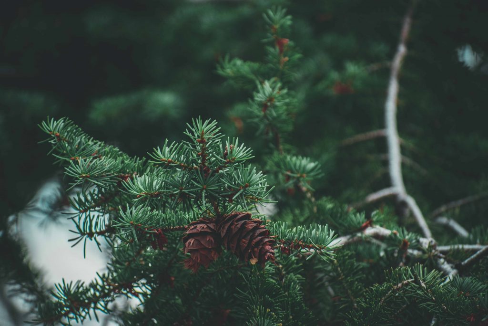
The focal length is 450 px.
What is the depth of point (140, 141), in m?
0.797
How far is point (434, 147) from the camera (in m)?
0.700
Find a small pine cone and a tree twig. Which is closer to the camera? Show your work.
Small pine cone: at (247, 238), depth ≈ 36.1 cm
Tree twig: at (377, 196), depth ≈ 58.4 cm
Depths: 36.1 < 58.4
Answer: small pine cone
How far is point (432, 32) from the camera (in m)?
0.727
